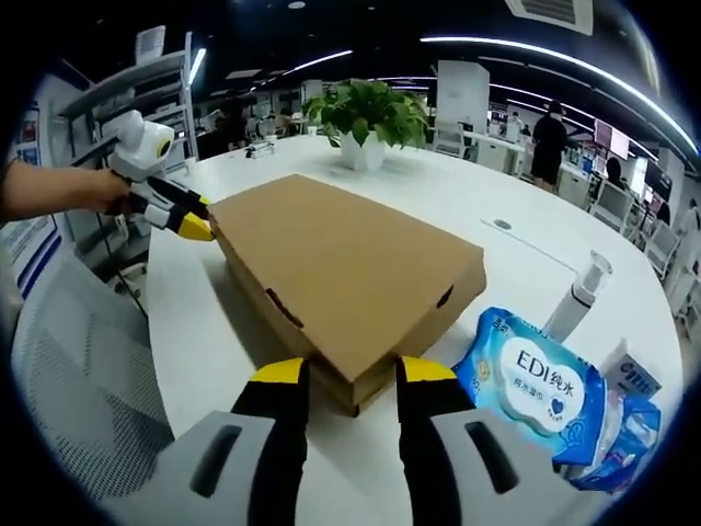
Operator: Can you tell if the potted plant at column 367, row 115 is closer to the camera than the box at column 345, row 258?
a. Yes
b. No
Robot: b
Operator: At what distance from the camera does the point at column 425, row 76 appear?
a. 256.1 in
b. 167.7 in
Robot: b
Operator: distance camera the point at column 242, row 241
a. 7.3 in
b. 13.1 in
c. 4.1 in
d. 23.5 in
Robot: a
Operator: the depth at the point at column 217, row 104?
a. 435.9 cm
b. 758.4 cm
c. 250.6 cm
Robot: a
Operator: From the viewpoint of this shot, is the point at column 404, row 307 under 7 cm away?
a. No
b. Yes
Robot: a
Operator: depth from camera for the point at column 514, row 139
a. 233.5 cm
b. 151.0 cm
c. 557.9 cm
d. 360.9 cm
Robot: d
